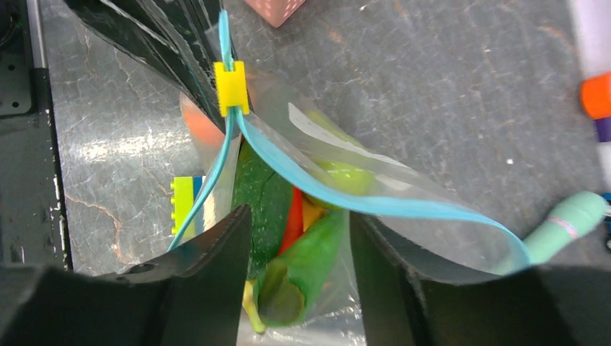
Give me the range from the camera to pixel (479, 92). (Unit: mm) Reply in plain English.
The z-distance from the camera to pixel (479, 92) is 424 mm.
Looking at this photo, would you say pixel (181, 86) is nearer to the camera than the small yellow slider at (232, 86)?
no
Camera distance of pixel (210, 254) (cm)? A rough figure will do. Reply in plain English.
From the viewpoint of this photo, pixel (210, 254) is 9 cm away.
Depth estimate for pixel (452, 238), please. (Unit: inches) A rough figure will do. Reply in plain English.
Along the camera's viewing axis, pixel (452, 238) is 16 in out.
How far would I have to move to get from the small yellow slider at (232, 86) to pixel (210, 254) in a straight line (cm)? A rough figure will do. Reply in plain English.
Taking depth into account, the small yellow slider at (232, 86) and pixel (210, 254) are 5 cm apart.
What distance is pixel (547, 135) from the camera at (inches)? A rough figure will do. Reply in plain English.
Pixel (547, 135) appears at a camera distance of 17 in.
